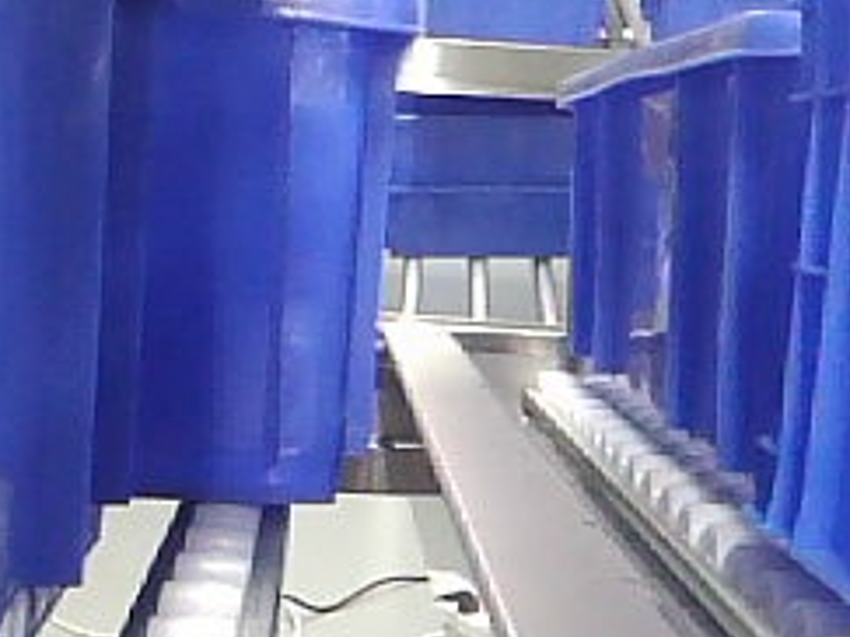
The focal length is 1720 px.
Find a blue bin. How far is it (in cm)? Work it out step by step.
Pixel: (267, 117)
Edges: (150, 227), (379, 253)
Span in pixels = √((379 - 150)² + (253 - 227)²) = 230 px
True span ≈ 7.7 cm
Depth = focal length · true span / span in pixels = 1720 · 7.7 / 230 = 57.6 cm
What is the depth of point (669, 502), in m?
0.61
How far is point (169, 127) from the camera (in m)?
0.56
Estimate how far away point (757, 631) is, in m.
0.48
